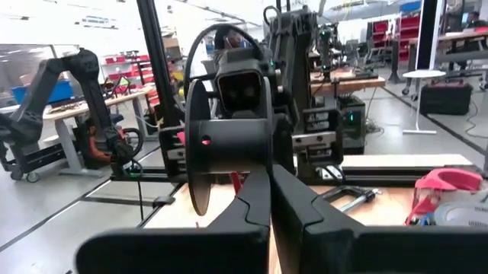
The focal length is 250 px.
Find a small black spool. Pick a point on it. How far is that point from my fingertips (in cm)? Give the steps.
Where the fingertips would meet: pixel (266, 177), depth ≈ 10.9 cm
Small black spool: pixel (227, 144), depth ≈ 11.8 cm
Ahead = object depth - fingertip depth = 11.8 - 10.9 = 0.9 cm
Right of the fingertips ≈ -1.8 cm
Down from the fingertips ≈ -1.4 cm
Straight-line distance = sqrt(ahead^2 + right^2 + down^2) = sqrt(0.9^2 + (-1.8)^2 + (-1.4)^2) = 2.5 cm
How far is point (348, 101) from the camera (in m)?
2.50
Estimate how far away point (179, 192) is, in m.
0.69
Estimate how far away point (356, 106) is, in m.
2.45
